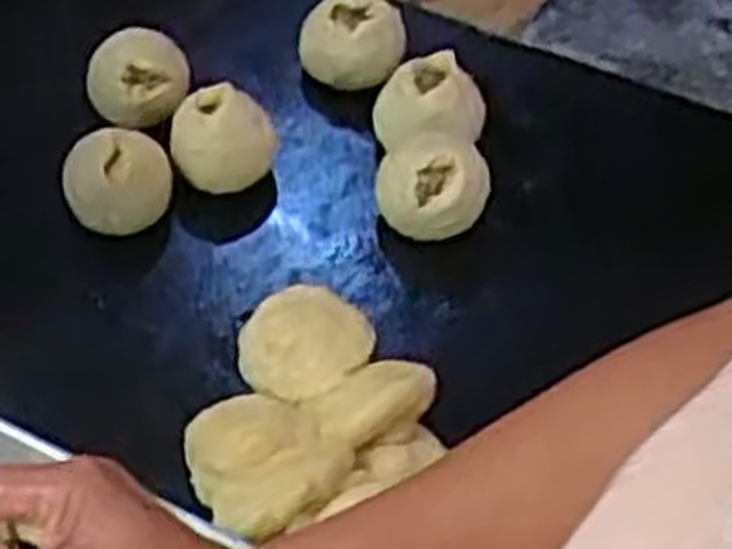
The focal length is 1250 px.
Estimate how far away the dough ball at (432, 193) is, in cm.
87.0
